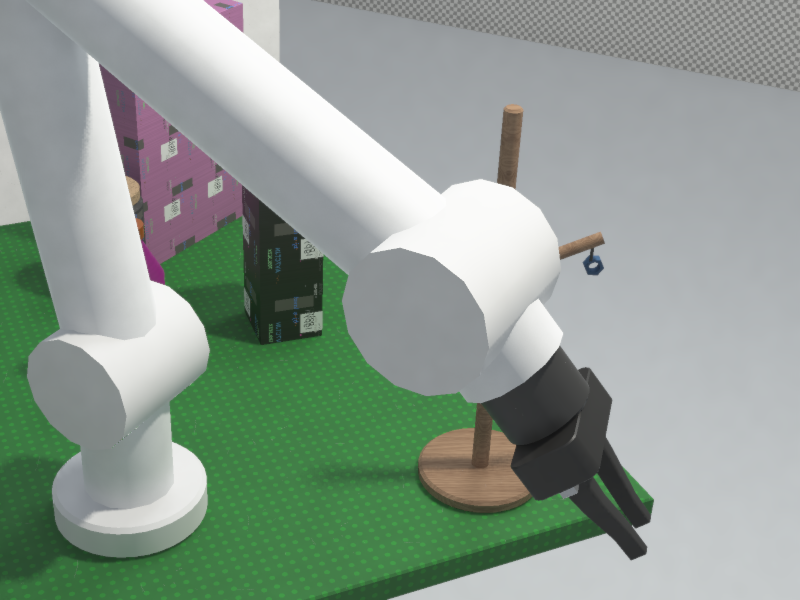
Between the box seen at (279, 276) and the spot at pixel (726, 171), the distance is 9.4 ft.
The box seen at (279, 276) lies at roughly 4.7 ft from the camera.
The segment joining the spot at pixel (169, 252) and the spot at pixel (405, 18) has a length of 11.9 ft.
